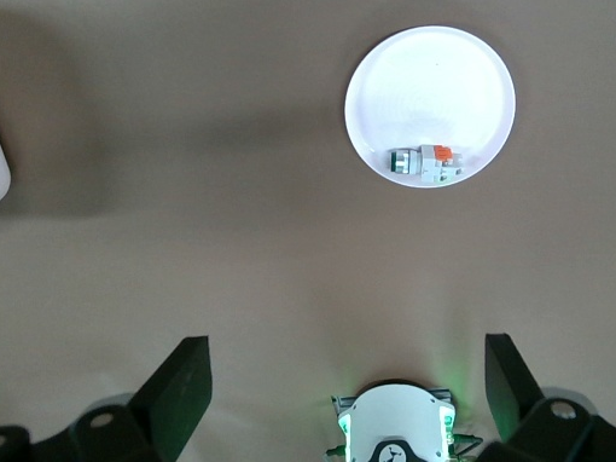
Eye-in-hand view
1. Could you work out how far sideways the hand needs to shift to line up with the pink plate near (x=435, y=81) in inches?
right by 3.0
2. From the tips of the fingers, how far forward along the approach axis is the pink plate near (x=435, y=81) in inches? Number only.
14.2
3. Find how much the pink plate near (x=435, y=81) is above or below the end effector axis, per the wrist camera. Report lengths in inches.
up by 4.7
